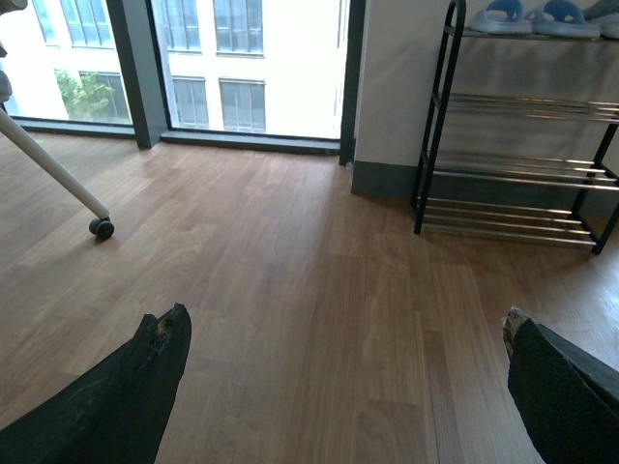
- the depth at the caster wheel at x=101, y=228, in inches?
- approx. 40.5 in
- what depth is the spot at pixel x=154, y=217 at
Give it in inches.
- approx. 44.3 in
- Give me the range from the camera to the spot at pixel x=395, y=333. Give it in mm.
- approx. 753 mm
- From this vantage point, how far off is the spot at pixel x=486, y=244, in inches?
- approx. 40.3 in
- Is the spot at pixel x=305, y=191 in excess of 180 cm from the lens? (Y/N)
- N
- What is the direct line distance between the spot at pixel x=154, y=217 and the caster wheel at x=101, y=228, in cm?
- approx. 14.6 cm
